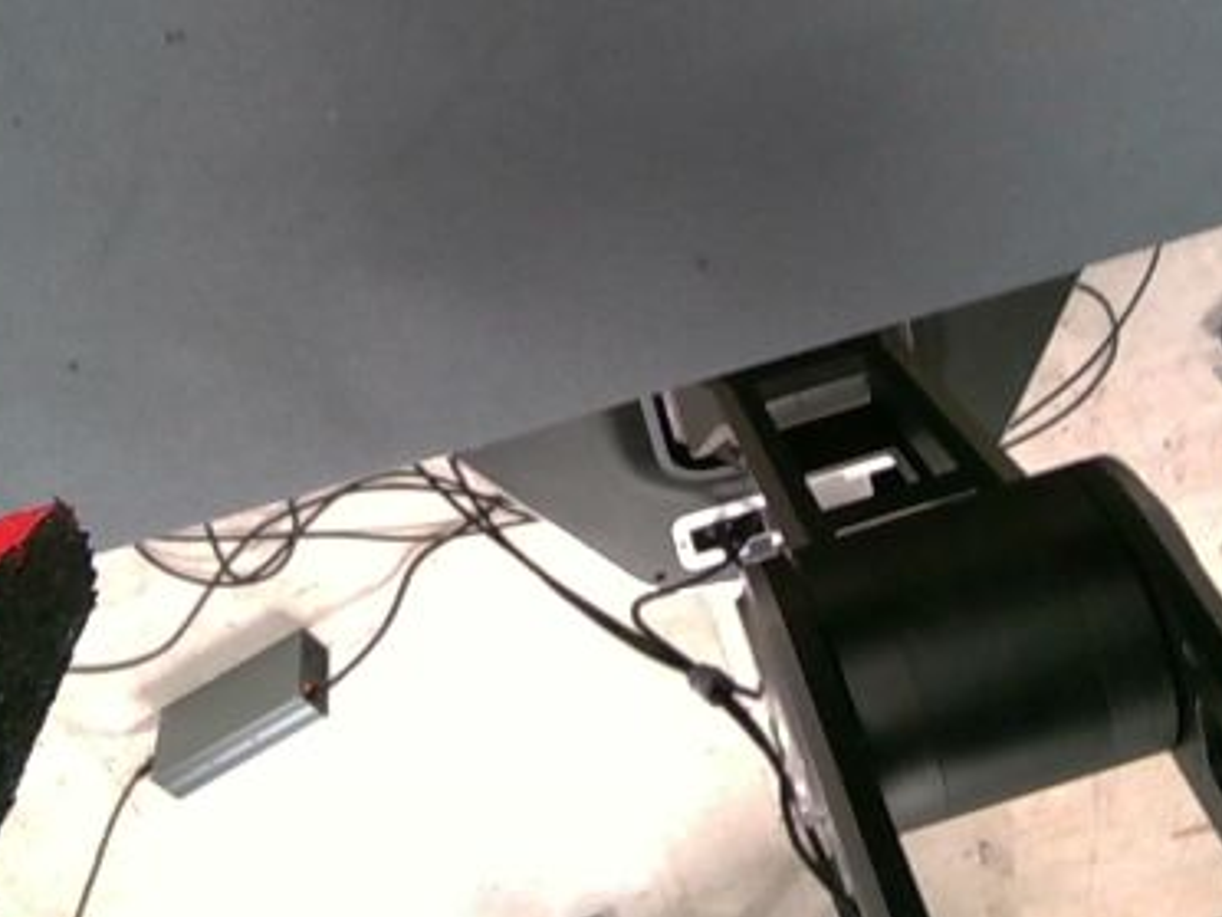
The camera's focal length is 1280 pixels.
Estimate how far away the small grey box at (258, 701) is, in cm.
147.8
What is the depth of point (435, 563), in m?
1.399
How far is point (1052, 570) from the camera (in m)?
0.503
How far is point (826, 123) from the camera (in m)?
0.214
